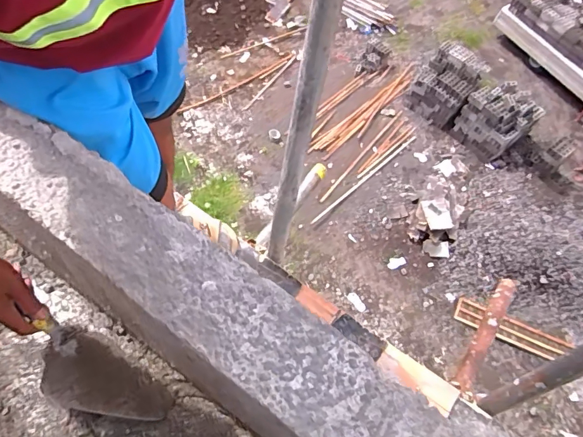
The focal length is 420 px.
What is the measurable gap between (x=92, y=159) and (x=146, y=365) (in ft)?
1.123

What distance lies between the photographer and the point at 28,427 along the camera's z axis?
0.588 m

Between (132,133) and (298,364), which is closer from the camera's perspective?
(298,364)

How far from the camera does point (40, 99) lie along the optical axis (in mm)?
481

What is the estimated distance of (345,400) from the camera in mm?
368

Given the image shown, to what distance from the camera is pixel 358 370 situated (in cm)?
38.1

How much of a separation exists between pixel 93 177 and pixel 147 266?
0.125 meters

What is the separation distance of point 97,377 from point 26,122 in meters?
0.364

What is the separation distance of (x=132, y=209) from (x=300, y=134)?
45.6 centimetres

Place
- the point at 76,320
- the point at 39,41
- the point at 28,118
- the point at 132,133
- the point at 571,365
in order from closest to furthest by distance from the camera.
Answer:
the point at 39,41, the point at 28,118, the point at 132,133, the point at 76,320, the point at 571,365

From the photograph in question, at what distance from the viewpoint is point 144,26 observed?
416mm

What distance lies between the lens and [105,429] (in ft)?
1.970

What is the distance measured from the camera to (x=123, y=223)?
0.437m

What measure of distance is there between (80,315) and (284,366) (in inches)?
17.65

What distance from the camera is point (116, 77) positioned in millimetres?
588

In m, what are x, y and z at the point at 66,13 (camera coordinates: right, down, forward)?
(-0.172, -0.156, 0.324)

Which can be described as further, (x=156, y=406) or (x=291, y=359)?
(x=156, y=406)

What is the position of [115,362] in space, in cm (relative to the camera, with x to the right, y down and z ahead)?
(-26.5, 21.7, 63.9)

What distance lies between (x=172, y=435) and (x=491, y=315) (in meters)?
0.946

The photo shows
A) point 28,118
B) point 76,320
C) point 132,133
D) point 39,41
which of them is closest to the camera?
point 39,41

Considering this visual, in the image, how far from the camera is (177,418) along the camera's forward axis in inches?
24.10

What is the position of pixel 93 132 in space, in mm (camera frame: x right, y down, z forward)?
(-245, -107, 525)

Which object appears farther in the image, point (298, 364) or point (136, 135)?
point (136, 135)
